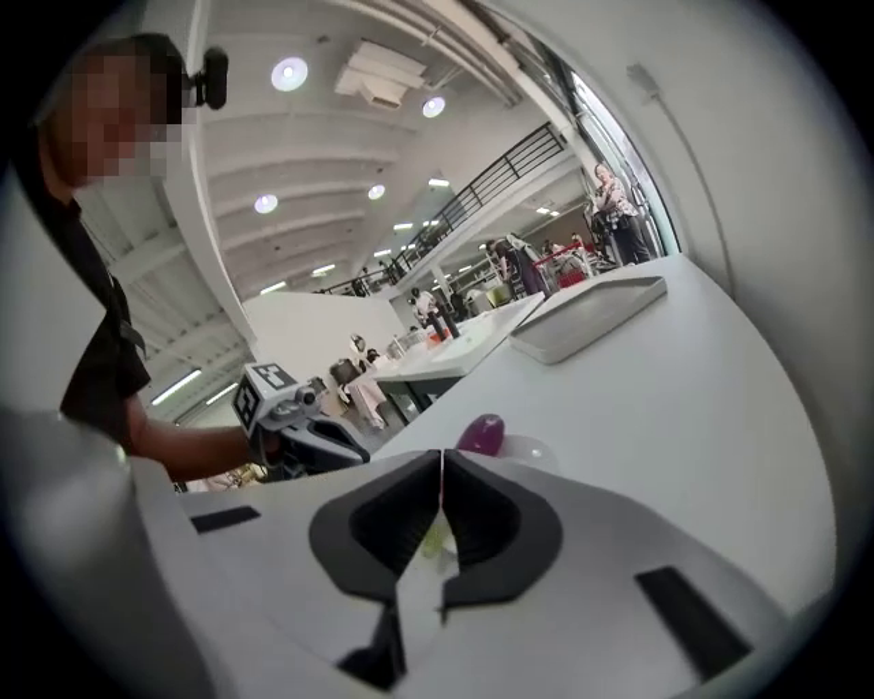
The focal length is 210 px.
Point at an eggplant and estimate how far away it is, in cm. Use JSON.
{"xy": [481, 434], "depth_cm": 22.7}
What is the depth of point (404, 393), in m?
0.997
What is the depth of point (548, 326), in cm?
53.1
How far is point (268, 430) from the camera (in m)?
0.182
